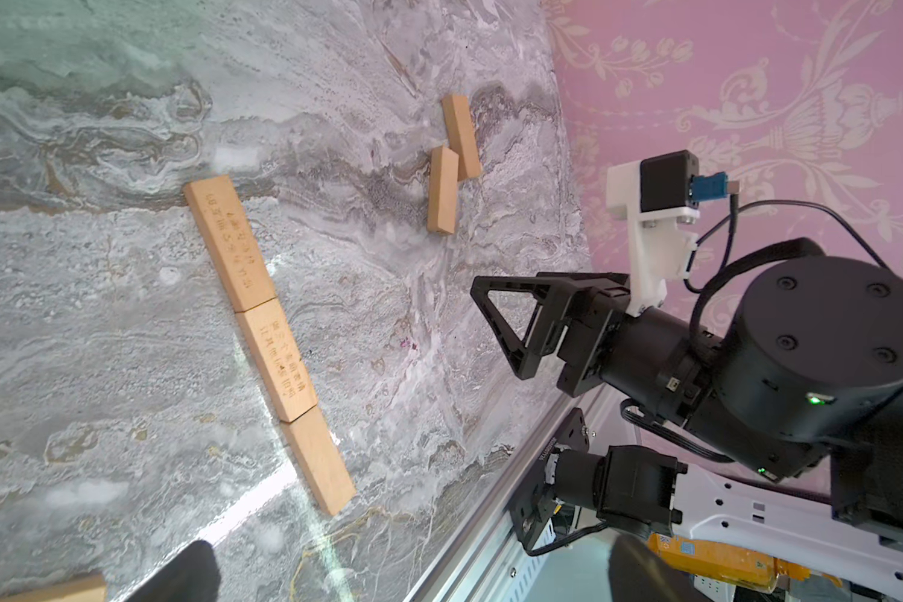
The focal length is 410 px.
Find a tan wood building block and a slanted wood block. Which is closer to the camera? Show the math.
Tan wood building block: at (307, 434), depth: about 28.0 cm
Slanted wood block: at (456, 110), depth: about 39.8 cm
Compare the depths: 28.0 < 39.8
Closer to the camera: tan wood building block
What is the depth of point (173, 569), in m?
0.08
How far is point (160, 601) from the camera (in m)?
0.07
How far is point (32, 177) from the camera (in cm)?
19.5
